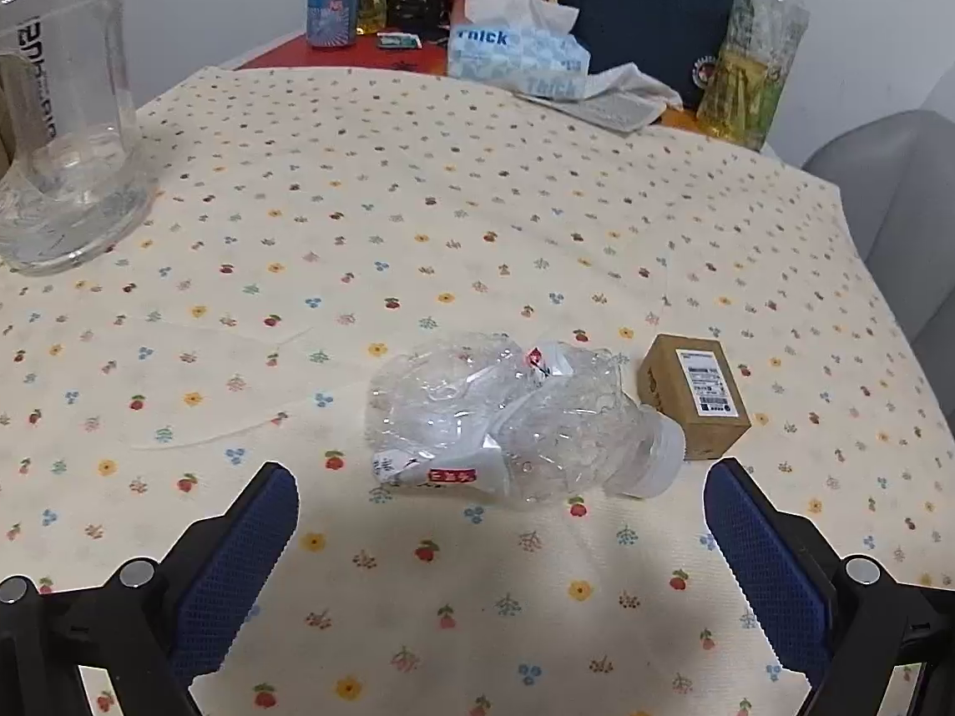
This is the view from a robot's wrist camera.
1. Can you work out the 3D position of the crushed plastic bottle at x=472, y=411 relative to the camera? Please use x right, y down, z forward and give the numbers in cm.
(-0.8, 2.7, 15.4)
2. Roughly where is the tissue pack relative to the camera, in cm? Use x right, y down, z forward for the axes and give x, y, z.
(3.3, -24.8, 44.4)
